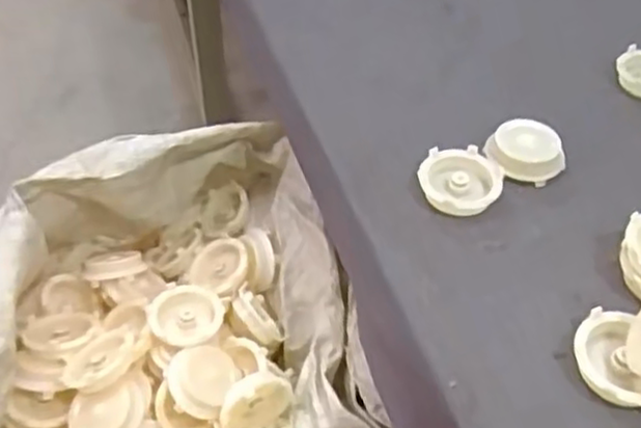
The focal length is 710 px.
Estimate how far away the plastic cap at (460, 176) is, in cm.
51.3
